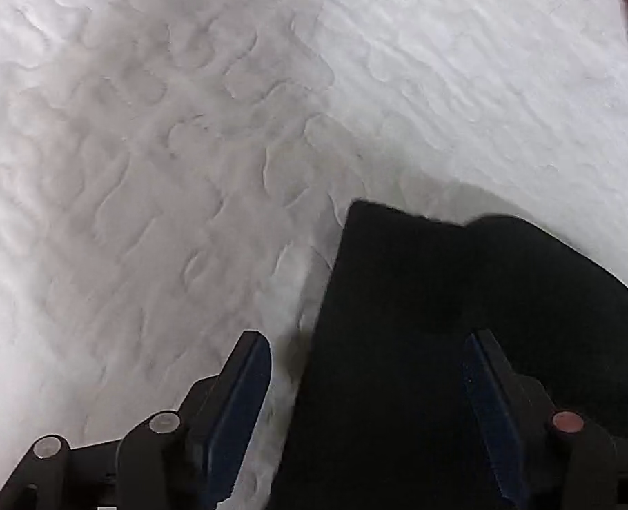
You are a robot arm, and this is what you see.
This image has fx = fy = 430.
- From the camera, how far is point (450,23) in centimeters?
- 17.1 centimeters
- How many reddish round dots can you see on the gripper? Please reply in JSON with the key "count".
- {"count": 1}
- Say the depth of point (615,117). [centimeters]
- 20.3 centimeters
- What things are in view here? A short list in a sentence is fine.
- There's a white quilted cover, a black cloth-like item and two dark gripper fingers.
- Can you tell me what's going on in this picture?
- A dark gripper's two fingers are positioned over a piece of black, fabric-like material lying on a white quilted surface.
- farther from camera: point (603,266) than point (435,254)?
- Yes
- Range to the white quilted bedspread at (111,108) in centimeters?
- 13.2 centimeters
